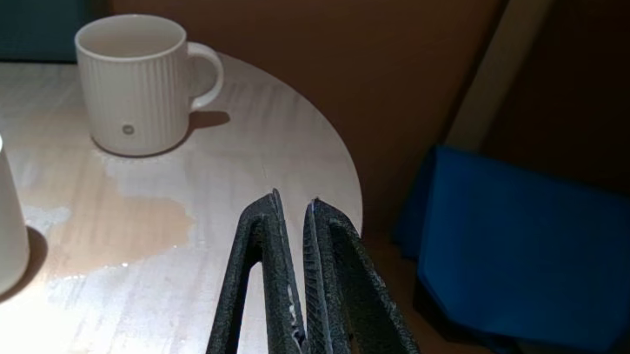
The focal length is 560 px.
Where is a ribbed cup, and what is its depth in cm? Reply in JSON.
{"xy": [142, 83], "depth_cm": 46.3}
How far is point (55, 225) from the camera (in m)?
0.44
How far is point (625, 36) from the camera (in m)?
0.68
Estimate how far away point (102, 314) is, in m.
0.37
